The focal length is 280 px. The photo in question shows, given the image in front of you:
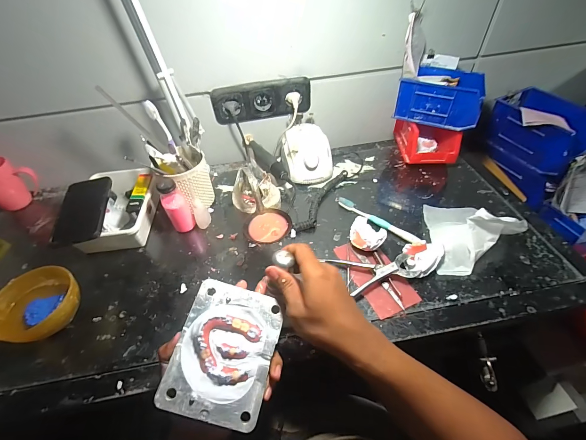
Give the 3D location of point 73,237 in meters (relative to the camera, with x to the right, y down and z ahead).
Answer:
(-0.364, 0.029, 0.468)

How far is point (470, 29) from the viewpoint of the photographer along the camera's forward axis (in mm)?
646

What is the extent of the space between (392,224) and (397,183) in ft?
0.43

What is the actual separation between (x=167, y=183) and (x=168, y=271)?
0.15 meters

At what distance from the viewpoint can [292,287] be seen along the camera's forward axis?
33.4 centimetres

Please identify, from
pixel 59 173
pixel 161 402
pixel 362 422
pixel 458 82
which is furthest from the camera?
pixel 59 173

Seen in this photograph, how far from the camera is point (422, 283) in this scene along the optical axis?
45.2 centimetres

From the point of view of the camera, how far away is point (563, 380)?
528 mm

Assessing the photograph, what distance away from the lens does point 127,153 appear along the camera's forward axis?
2.152 feet

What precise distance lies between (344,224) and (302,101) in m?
0.31

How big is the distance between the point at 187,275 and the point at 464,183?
0.59 meters

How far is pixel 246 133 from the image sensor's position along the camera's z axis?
2.226 ft

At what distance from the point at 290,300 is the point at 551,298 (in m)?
0.40

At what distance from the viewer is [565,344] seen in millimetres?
522

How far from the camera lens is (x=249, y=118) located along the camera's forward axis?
2.160 feet

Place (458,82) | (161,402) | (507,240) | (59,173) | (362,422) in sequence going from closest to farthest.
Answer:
(161,402) < (362,422) < (507,240) < (458,82) < (59,173)

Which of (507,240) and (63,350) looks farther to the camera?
(507,240)

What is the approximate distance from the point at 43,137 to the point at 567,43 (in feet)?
4.16

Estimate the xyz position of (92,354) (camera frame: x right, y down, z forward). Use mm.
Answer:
(-285, 192, 403)

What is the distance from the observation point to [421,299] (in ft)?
1.42

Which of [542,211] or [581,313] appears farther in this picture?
[542,211]

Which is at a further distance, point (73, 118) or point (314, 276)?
point (73, 118)

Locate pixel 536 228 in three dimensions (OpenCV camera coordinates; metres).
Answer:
(0.443, 0.016, 0.513)
